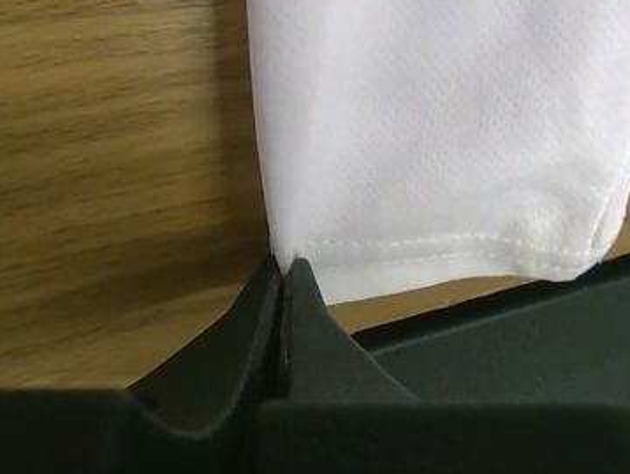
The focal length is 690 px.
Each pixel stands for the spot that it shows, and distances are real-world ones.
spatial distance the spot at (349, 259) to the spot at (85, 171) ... 5.9 centimetres.
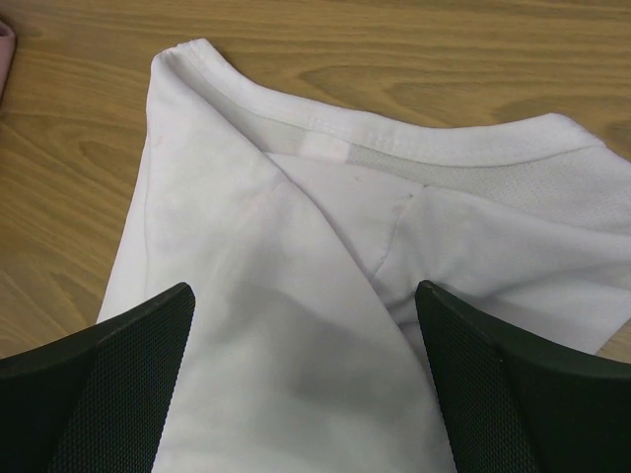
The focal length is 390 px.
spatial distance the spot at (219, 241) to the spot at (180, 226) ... 2.5 centimetres.
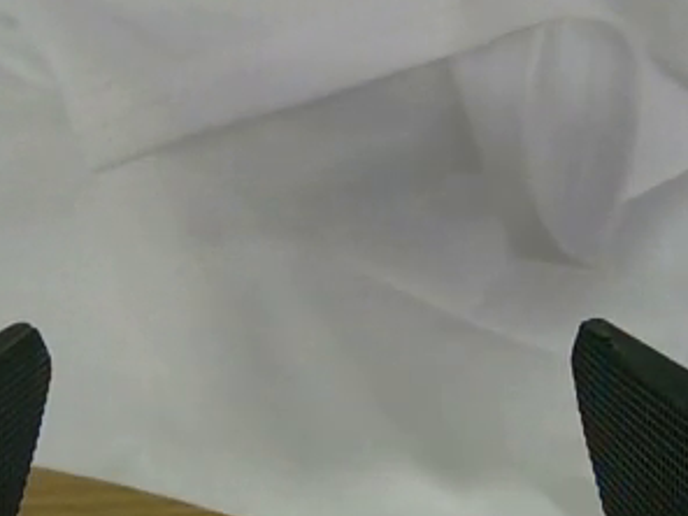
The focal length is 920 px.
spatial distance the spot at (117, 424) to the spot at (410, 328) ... 7.8 centimetres.
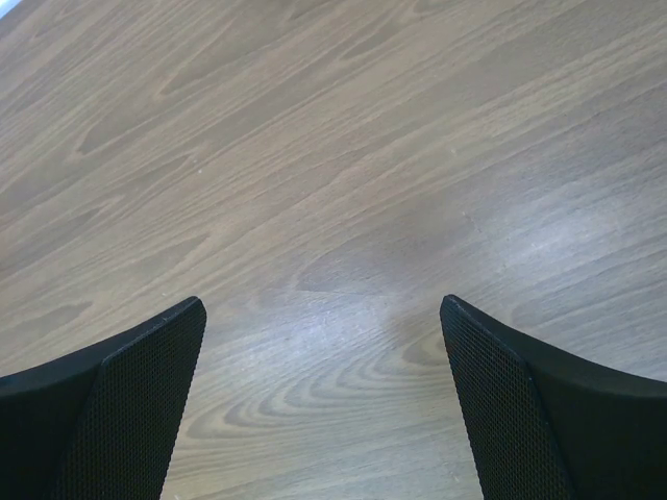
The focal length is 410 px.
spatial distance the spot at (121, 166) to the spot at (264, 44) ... 16.7 centimetres.
